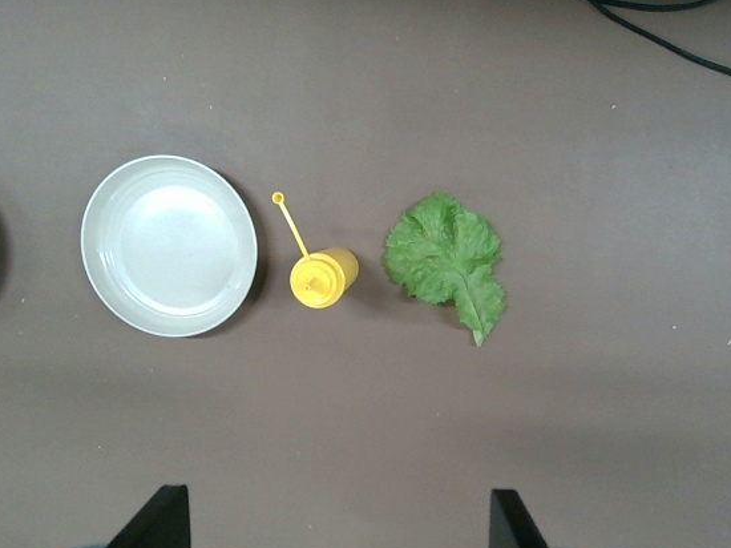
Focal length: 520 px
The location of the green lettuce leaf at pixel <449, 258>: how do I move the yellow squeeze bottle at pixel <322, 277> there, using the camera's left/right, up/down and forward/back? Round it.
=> Right 12 cm, up 3 cm, forward 13 cm.
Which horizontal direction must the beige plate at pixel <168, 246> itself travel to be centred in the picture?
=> Right.
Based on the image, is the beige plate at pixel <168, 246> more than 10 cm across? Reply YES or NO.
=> YES.
